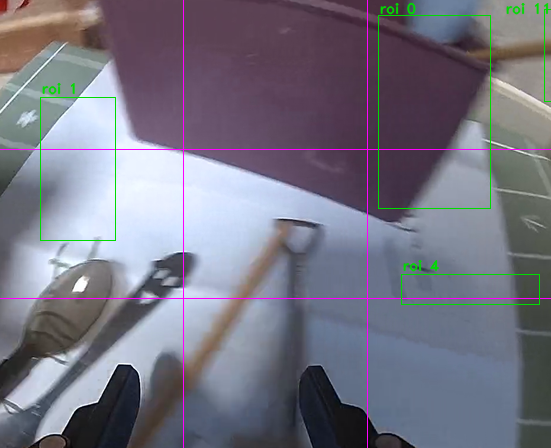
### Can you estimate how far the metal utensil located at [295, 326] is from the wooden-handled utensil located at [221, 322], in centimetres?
~3.1 cm

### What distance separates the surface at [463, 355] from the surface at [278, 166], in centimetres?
~13.4 cm

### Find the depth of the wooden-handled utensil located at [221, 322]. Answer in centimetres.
~14.6 cm

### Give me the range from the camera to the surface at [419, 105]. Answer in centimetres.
~13.8 cm

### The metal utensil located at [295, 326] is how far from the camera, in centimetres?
~14.9 cm

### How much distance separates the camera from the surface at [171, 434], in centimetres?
~11.5 cm

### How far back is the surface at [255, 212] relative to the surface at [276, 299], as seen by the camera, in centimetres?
~3.0 cm

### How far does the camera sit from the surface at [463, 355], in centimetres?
~15.0 cm

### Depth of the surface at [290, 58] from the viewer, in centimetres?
~14.2 cm

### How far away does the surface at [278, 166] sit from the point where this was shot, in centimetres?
~19.3 cm

